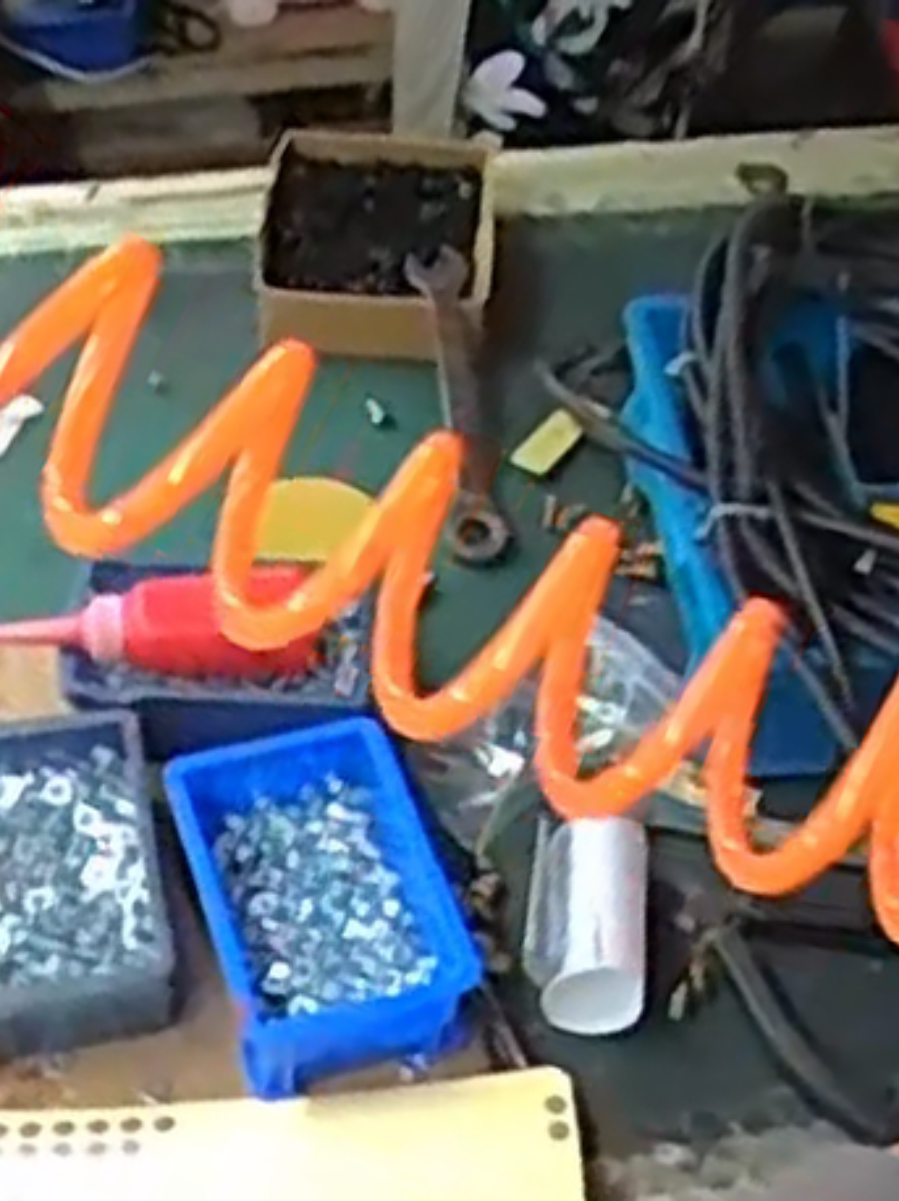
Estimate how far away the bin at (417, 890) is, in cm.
80.9
